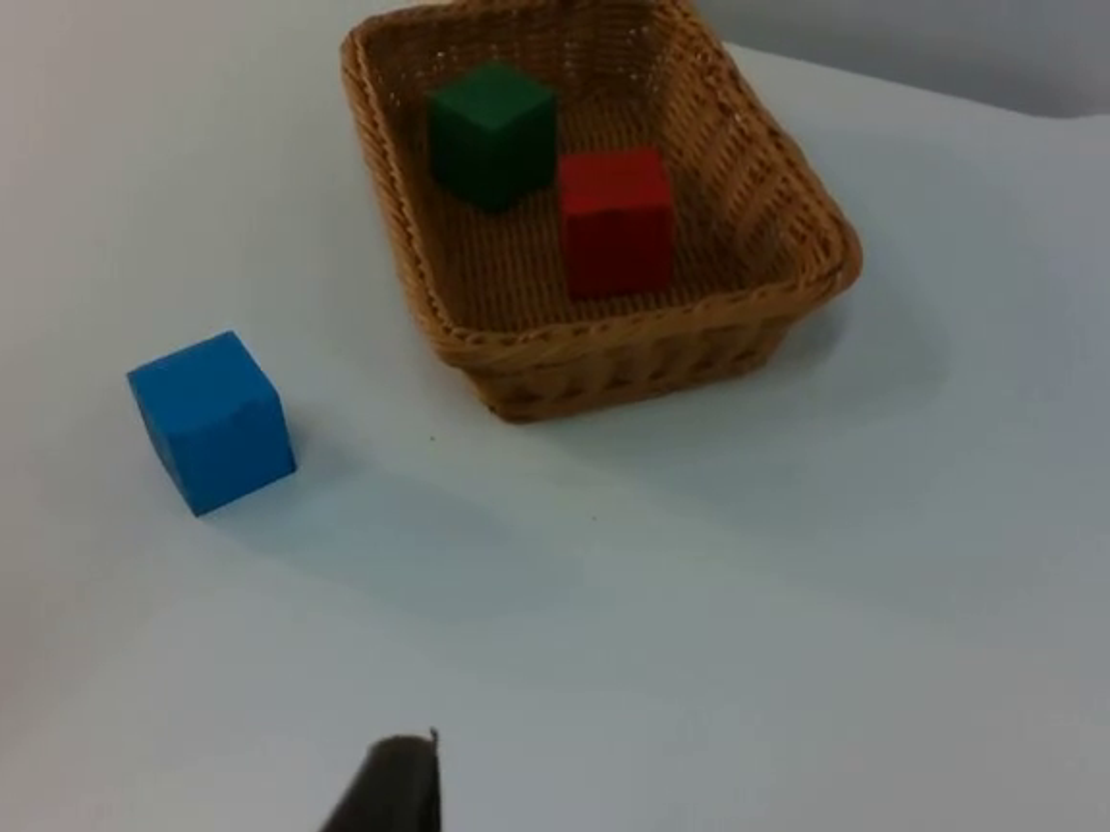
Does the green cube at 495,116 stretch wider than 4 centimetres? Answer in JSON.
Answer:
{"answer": true}
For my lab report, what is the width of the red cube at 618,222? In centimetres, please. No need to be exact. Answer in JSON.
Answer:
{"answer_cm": 5}
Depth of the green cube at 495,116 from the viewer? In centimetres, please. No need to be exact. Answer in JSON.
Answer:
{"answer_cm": 59}
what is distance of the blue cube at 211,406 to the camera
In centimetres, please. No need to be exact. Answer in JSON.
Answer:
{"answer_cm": 49}
